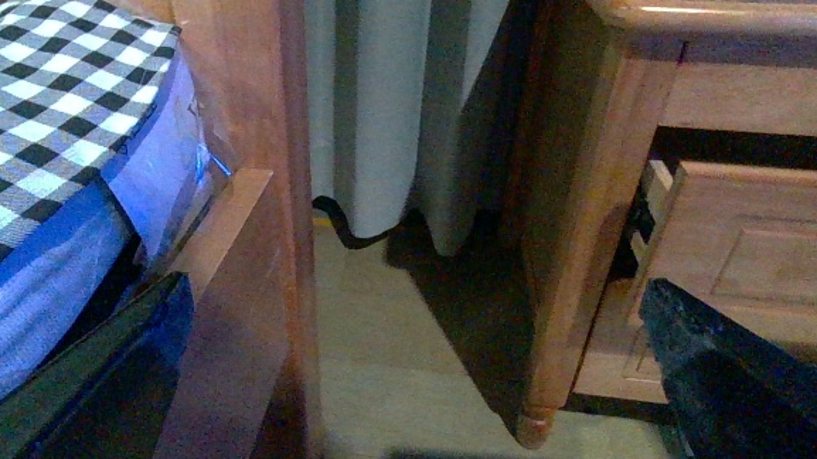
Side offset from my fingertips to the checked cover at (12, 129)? Left: 13.8 cm.
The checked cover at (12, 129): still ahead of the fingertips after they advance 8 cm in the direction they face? Yes.
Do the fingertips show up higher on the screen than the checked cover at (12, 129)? No.
